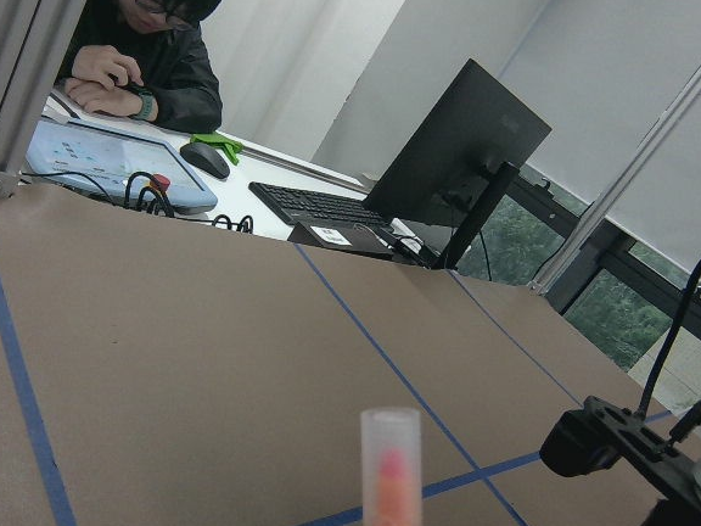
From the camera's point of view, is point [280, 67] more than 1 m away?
Yes
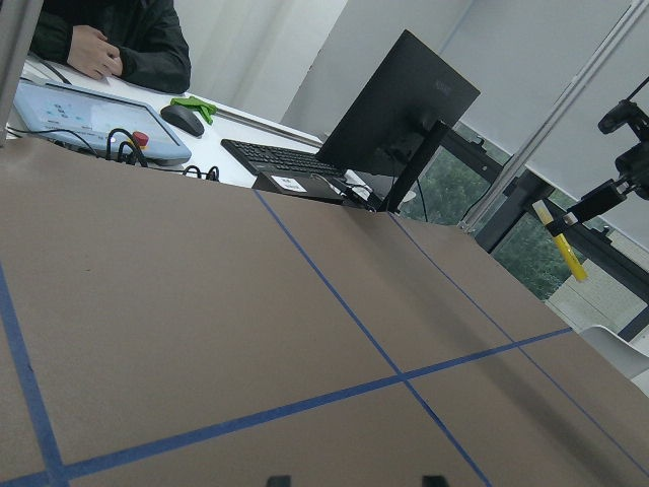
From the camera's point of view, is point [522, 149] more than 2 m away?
No
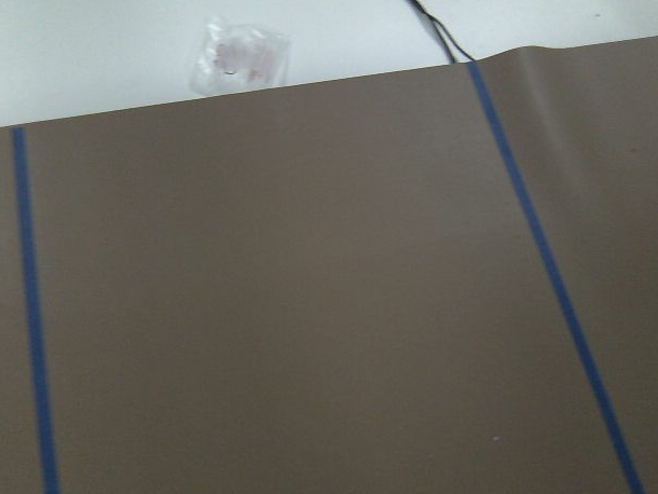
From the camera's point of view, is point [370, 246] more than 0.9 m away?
No
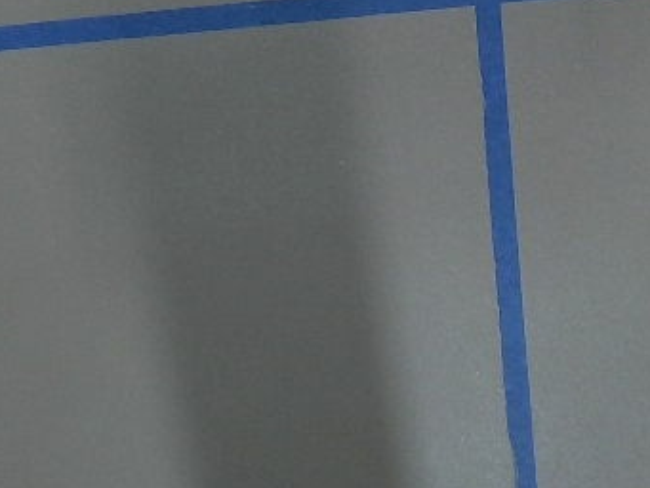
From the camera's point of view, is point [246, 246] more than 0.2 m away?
Yes
